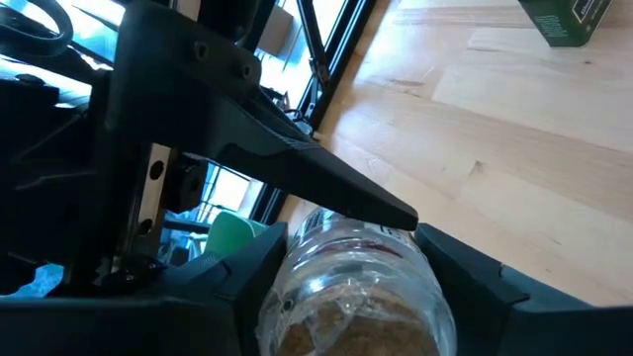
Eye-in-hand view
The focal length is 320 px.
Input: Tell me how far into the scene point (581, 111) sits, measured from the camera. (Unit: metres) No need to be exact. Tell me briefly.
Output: The distance between the lens and point (581, 111) is 0.27 m.
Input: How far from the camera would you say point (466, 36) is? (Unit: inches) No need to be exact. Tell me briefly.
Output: In this image, the depth of point (466, 36) is roughly 15 in.
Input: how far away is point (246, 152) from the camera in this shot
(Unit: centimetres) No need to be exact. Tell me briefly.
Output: From where the picture was taken, point (246, 152) is about 8 cm away.
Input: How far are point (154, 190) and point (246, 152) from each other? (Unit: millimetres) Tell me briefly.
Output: The 3D distance between point (154, 190) and point (246, 152) comes to 44 mm.
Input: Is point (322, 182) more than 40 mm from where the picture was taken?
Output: yes
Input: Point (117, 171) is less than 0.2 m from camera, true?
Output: yes
